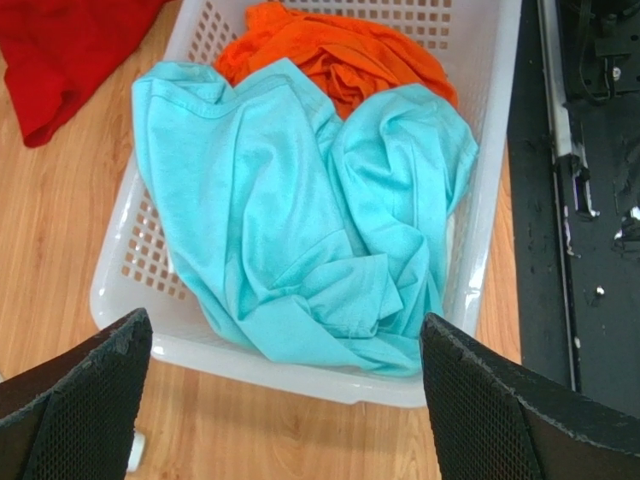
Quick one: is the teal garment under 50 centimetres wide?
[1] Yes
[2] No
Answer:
1
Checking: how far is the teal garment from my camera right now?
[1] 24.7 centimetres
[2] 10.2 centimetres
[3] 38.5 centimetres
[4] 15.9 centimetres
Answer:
3
